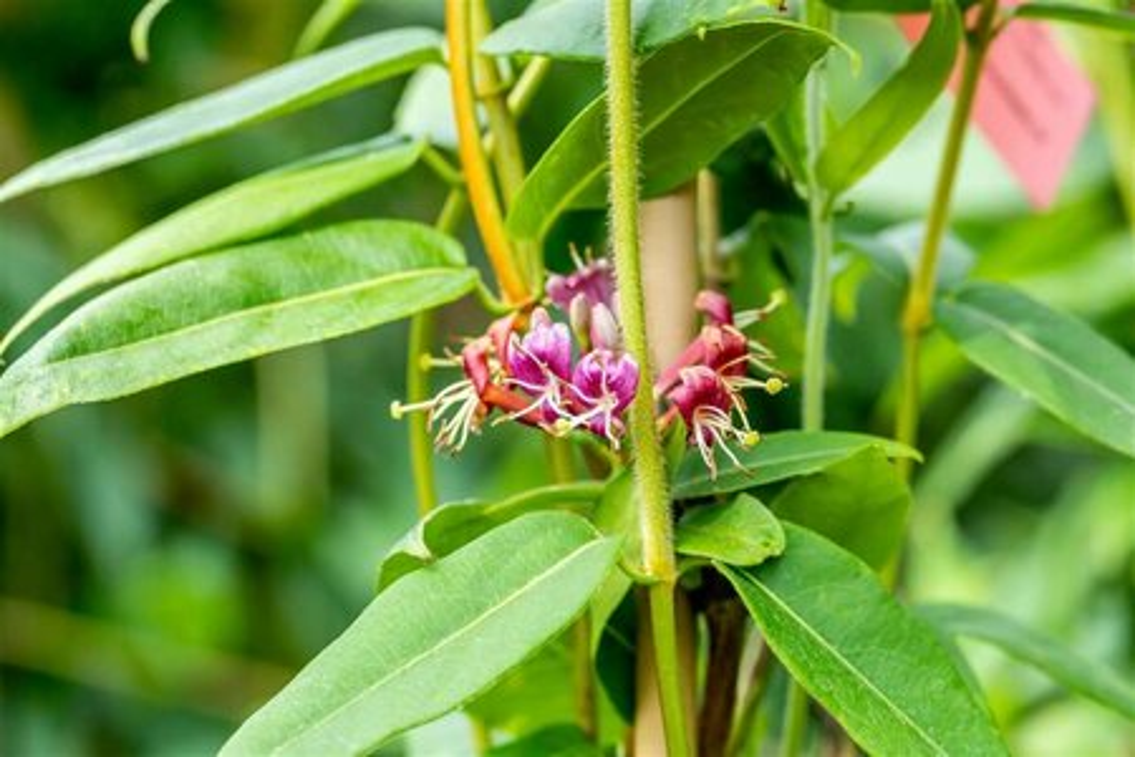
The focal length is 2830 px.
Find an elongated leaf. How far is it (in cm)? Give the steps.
Position in the image: (674, 117)
Edge pixels: (508, 220), (815, 31)
Size in pixels = sqrt((815 - 508)^2 + (220 - 31)^2) = 361 px
Actual size: about 5.7 cm
Depth = focal length * actual size / size in pixels = 2830 * 5.7 / 361 = 44.7 cm
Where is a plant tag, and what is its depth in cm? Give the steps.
Position in the image: (1027, 104)
Edge pixels: (997, 39), (1055, 198)
Size in pixels = sqrt((1055 - 997)^2 + (198 - 39)^2) = 169 px
Actual size: about 3.3 cm
Depth = focal length * actual size / size in pixels = 2830 * 3.3 / 169 = 55.3 cm
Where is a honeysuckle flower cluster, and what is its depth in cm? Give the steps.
Position in the image: (599, 369)
Edge pixels: (392, 410), (770, 369)
Size in pixels = sqrt((770 - 392)^2 + (410 - 369)^2) = 380 px
Actual size: about 5.8 cm
Depth = focal length * actual size / size in pixels = 2830 * 5.8 / 380 = 43.2 cm
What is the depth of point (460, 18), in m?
0.47
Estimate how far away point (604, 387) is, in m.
0.42
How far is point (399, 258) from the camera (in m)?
0.46
